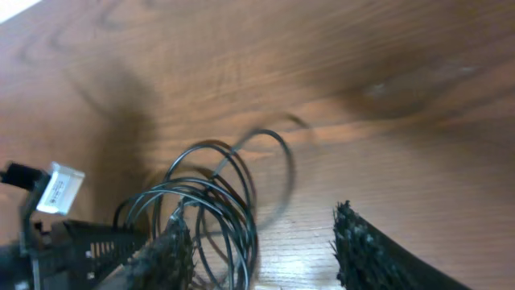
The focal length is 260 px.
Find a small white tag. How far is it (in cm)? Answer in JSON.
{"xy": [67, 178], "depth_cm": 23.4}
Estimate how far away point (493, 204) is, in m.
0.20
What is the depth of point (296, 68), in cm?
27.3
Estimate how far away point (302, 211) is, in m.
0.25
